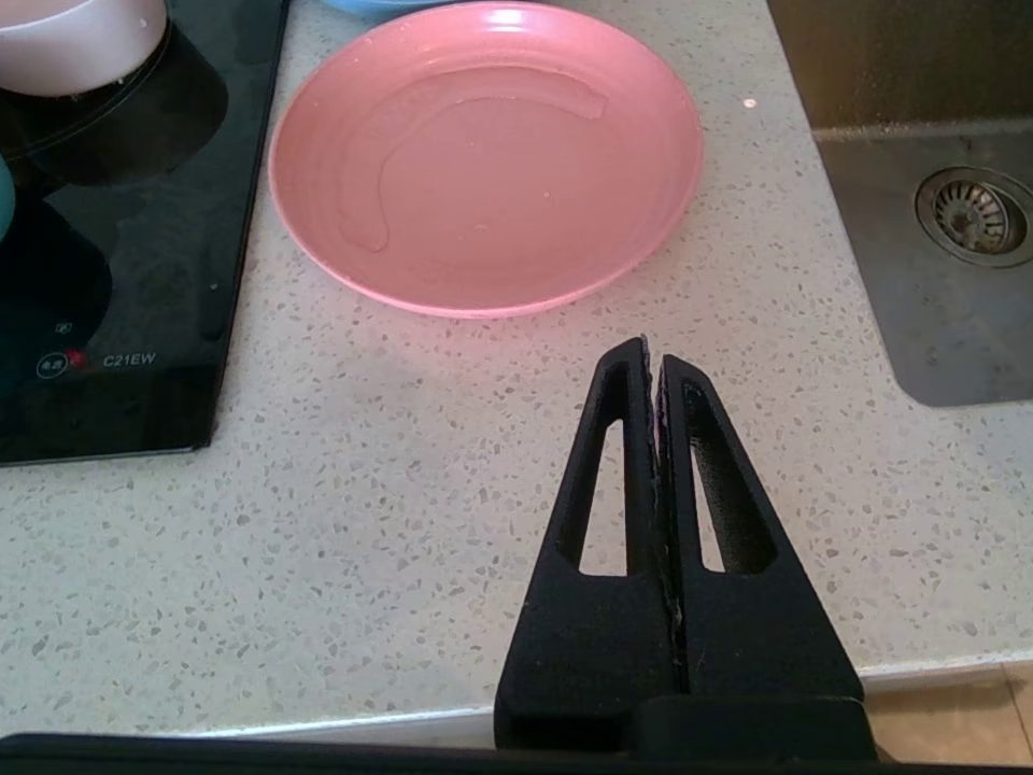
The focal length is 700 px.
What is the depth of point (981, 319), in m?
0.586
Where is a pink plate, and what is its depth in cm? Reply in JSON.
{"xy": [485, 156], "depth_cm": 36.5}
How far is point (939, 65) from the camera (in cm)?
65.2
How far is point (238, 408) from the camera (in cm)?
29.7
